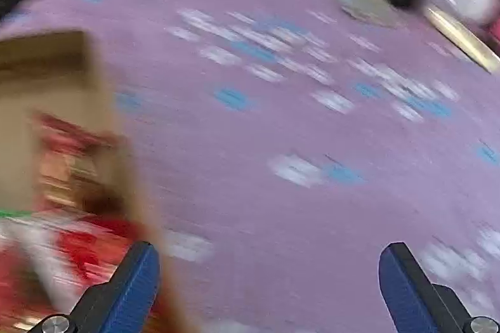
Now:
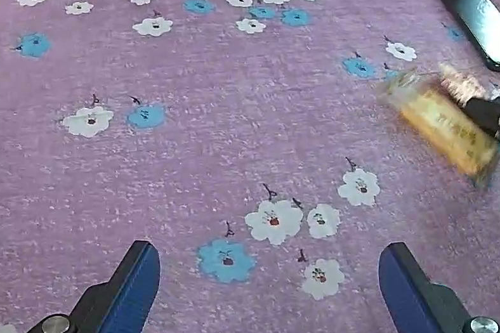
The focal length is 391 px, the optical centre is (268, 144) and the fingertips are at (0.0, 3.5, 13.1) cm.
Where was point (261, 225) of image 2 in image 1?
[433, 265]
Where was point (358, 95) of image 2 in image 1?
[491, 177]
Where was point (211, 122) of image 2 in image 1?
[394, 186]
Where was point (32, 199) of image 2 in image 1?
[259, 227]
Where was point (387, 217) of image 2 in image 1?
out of view
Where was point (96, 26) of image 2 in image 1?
[284, 93]
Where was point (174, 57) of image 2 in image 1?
[357, 130]
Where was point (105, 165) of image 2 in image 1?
[320, 208]
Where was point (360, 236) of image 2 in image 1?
[499, 281]
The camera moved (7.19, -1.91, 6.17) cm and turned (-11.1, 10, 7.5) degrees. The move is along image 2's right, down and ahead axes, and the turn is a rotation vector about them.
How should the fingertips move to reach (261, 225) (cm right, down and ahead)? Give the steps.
Same point in image 1: (433, 265)
Lens distortion: too large to triangulate
Estimated depth ≈ 17.6 cm
Right of the camera = (x - centre x) × depth / focal length = (261 - 268) × 17.6 / 391 = -0.3 cm
Down from the camera = (y - centre y) × depth / focal length = (225 - 144) × 17.6 / 391 = 3.6 cm
Offset = (right, down, depth) - fingertips = (-0.3, 3.6, 17.6) - (0.0, 3.5, 13.1) = (-0.3, 0.1, 4.5) cm
Would closing now pinch that exact spot? no
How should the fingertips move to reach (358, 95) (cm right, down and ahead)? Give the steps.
Same point in image 1: (491, 177)
Lens distortion: too large to triangulate
Estimated depth ≈ 24.7 cm
Right of the camera = (x - centre x) × depth / focal length = (358 - 268) × 24.7 / 391 = 5.7 cm
Down from the camera = (y - centre y) × depth / focal length = (95 - 144) × 24.7 / 391 = -3.1 cm
Offset = (right, down, depth) - fingertips = (5.7, -3.1, 24.7) - (0.0, 3.5, 13.1) = (5.7, -6.6, 11.6) cm
Would closing now pinch that exact spot? no
